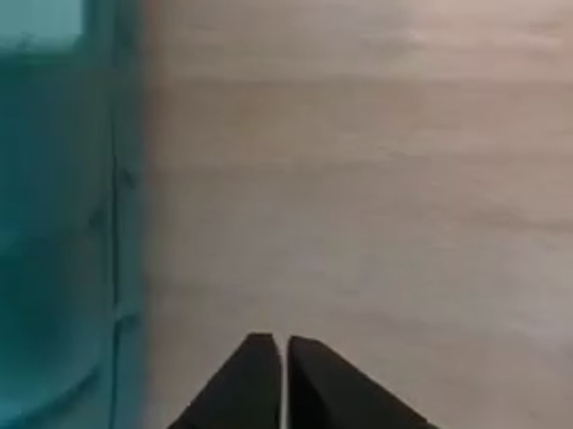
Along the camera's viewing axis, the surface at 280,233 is 0.13 m out.
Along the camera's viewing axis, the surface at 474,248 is 0.12 m out.
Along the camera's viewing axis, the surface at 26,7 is 0.13 m out.
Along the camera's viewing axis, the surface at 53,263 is 0.11 m out.
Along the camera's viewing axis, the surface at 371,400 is 0.08 m out.
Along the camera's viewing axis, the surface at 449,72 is 0.12 m out.
